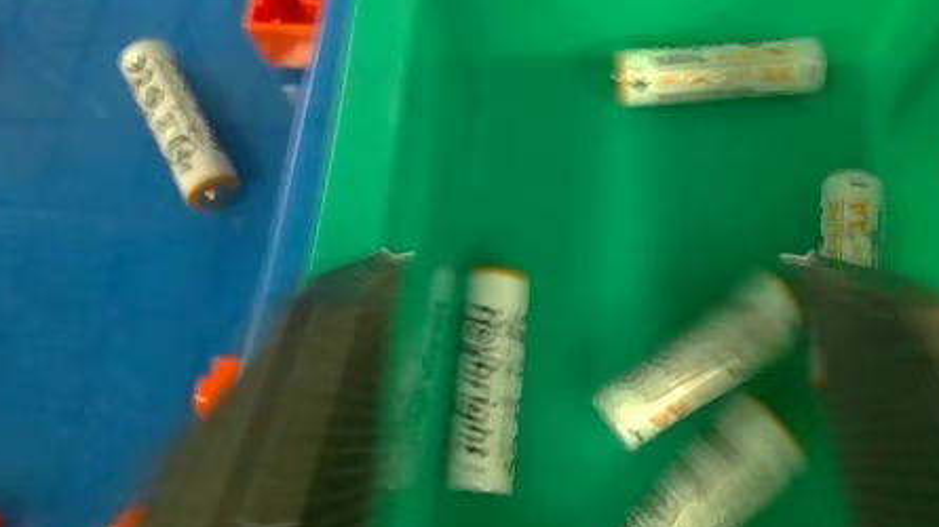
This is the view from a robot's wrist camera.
Would you mind estimating how wide the battery seen at (201, 167) is?
0.5 inches
How much is the distance from the battery seen at (201, 167) to the blue bin seen at (28, 304)?
2.3 inches
